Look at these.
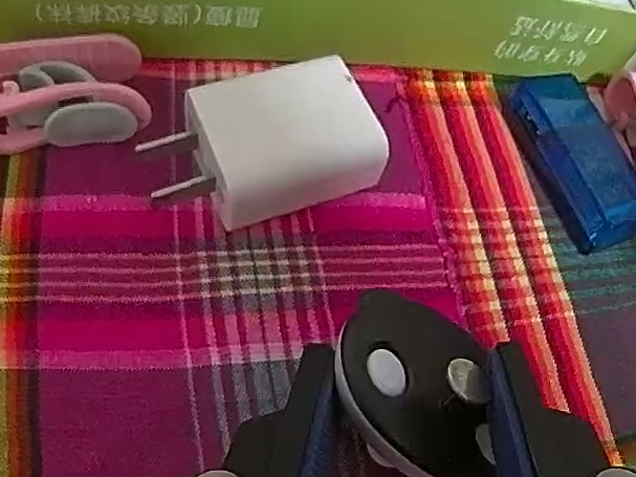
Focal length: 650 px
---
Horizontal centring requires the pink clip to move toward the right.
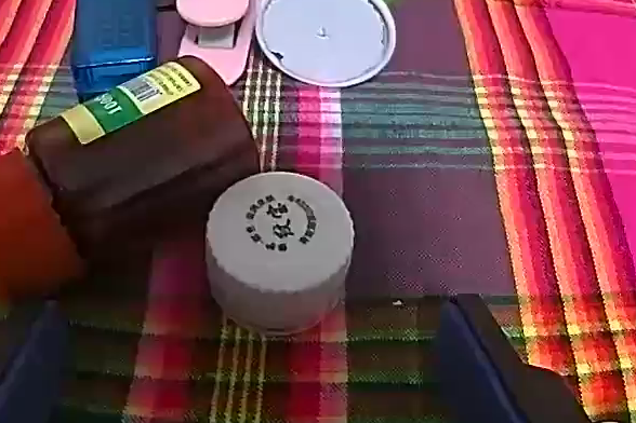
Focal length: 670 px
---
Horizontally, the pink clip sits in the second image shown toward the left.
